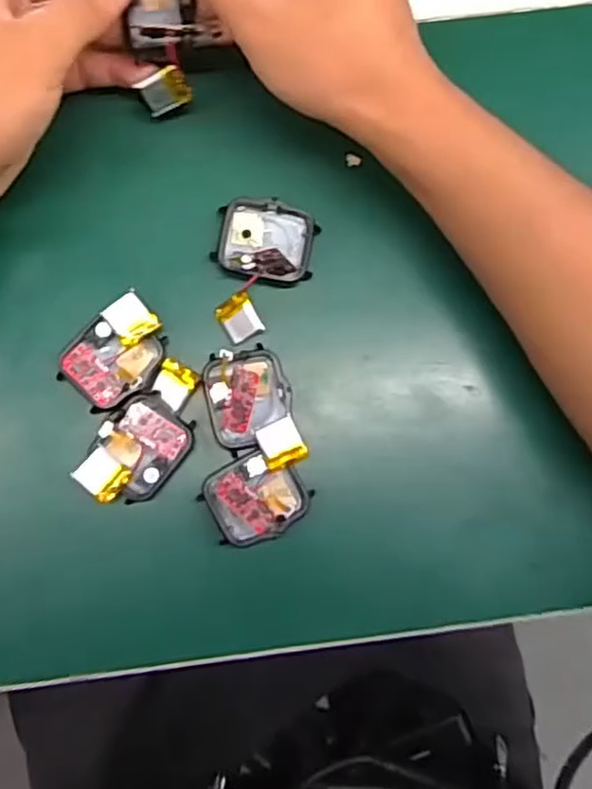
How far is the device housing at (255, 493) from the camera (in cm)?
31.7
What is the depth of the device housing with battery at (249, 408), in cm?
31.8
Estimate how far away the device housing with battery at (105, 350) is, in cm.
32.0
